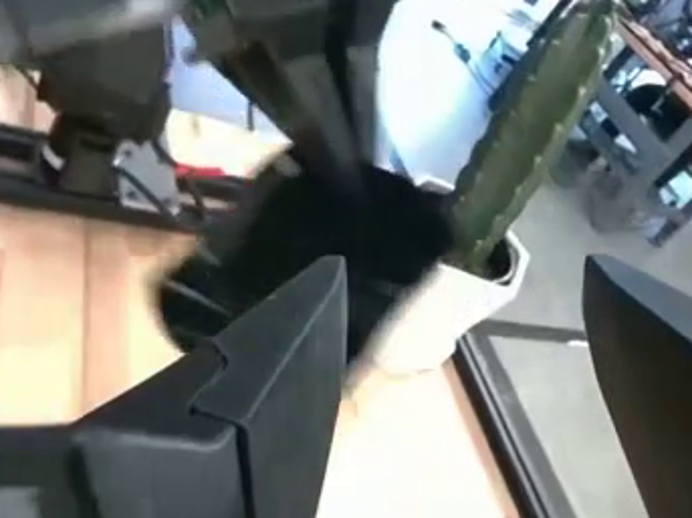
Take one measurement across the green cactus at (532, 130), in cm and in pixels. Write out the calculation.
Physical size ≈ 5.9 cm
Edges: (499, 111), (561, 148)
Apparent size = √((561 - 499)² + (148 - 111)²) = 72 px
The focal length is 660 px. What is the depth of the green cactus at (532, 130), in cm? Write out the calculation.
Depth = focal length · physical size / apparent size = 660 · 5.9 / 72 = 54.1 cm
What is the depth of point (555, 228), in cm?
321.5
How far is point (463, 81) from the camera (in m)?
4.057
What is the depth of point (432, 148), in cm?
308.7
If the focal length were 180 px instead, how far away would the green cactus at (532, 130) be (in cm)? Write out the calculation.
Depth = focal length · physical size / apparent size = 180 · 5.9 / 72 = 14.8 cm
